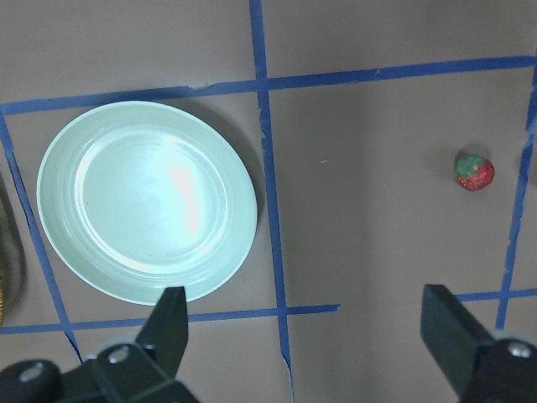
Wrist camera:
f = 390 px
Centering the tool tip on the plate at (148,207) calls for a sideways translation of 13.7 cm left.
